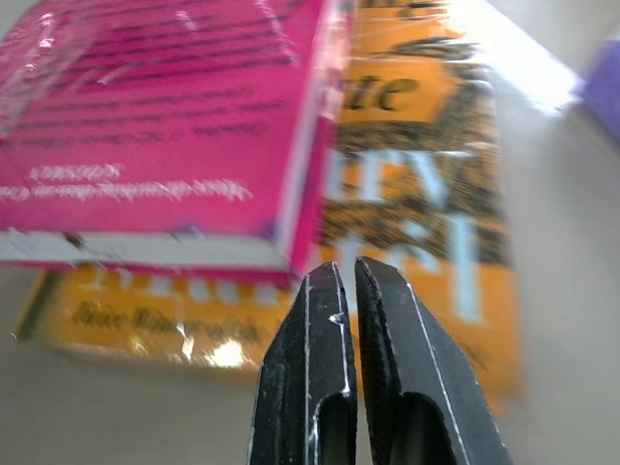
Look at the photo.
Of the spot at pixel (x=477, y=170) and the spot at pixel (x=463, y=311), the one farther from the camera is the spot at pixel (x=477, y=170).
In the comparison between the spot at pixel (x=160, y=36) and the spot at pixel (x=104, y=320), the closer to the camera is the spot at pixel (x=104, y=320).
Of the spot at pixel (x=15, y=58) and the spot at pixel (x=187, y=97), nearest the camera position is the spot at pixel (x=187, y=97).
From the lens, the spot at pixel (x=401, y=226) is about 13 centimetres away.
